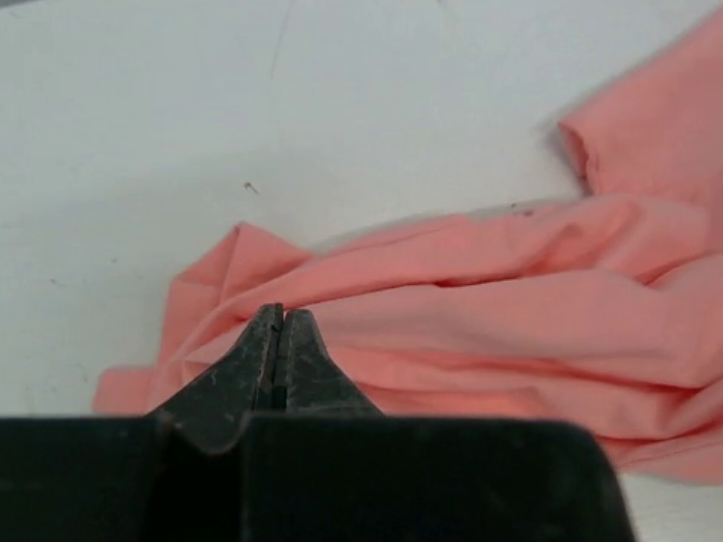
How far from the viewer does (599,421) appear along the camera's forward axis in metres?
0.265

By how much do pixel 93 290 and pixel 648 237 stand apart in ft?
0.947

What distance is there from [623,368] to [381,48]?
231 millimetres

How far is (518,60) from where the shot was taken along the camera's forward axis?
1.197 ft

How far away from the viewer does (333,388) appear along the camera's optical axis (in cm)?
9.3

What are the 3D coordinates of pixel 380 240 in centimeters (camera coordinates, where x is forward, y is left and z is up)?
(28.5, -0.8, 1.5)

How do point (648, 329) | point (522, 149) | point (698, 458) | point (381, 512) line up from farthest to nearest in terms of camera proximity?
point (522, 149)
point (698, 458)
point (648, 329)
point (381, 512)

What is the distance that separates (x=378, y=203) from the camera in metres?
0.339

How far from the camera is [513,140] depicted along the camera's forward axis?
13.81 inches

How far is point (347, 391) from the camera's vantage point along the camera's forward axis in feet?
0.303

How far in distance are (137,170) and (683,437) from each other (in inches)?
12.44

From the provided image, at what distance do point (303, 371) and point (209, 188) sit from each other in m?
0.261

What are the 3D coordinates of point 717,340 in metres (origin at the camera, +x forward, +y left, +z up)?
(0.266, -0.152, -0.029)

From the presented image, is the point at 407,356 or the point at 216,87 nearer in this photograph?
the point at 407,356

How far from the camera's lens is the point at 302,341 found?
0.381ft

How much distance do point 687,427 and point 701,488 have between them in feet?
0.185

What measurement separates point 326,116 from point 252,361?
0.892ft

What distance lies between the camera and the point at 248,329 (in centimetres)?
12.5

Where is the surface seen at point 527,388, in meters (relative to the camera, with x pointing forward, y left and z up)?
(0.266, -0.072, -0.051)

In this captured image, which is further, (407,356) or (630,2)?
(630,2)

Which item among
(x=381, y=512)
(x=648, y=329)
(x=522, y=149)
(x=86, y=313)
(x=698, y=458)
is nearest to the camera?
(x=381, y=512)

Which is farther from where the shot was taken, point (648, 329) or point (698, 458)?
point (698, 458)

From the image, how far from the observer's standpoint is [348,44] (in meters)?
0.366
